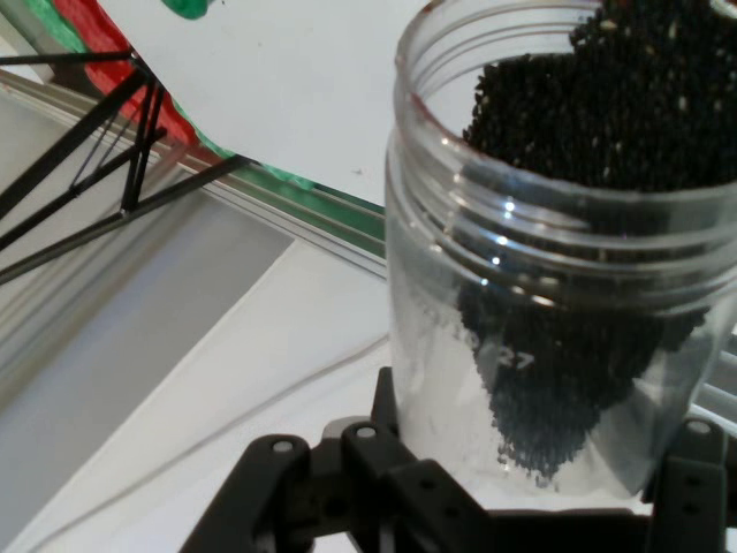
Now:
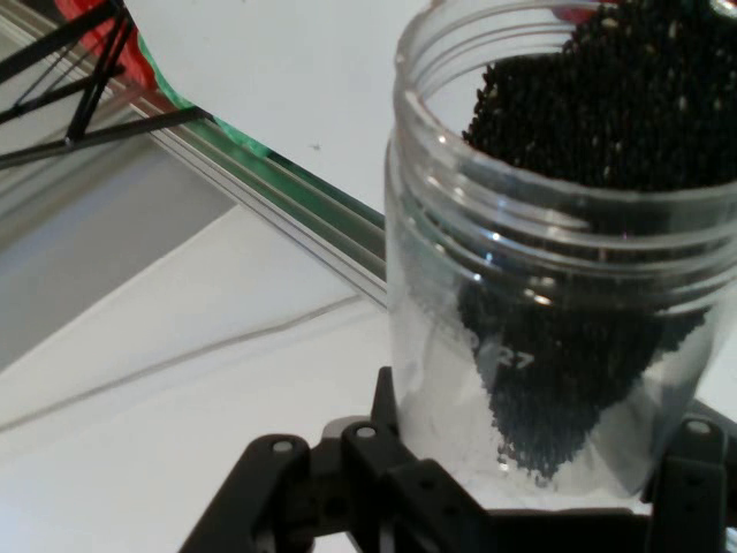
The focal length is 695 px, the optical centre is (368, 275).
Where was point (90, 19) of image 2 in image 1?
[124, 89]
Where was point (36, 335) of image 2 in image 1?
[129, 403]
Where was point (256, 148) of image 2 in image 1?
[302, 181]
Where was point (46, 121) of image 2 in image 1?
[102, 196]
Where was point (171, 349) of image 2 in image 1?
[256, 395]
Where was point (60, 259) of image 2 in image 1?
[139, 325]
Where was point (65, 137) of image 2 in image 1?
[120, 209]
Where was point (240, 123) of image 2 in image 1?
[280, 162]
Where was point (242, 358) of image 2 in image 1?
[326, 392]
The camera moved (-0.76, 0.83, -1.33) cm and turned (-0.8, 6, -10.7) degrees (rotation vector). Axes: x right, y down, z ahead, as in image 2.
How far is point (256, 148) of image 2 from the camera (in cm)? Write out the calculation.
Match in image 1: (302, 181)
Lens distortion: small
Corrected for the turn = (302, 181) rotated by (0.8, -6, 10.7) degrees = (248, 152)
Shift in x = 248 - 256 = -8 px, too small to triangulate
Depth by eye: about 85.5 cm
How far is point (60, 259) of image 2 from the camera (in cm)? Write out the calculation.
Match in image 1: (139, 325)
Lens distortion: small
Corrected for the turn = (139, 325) rotated by (0.8, -6, 10.7) degrees = (51, 265)
Shift in x = 51 - 60 = -9 px, too small to triangulate
Depth by eye: about 94.1 cm
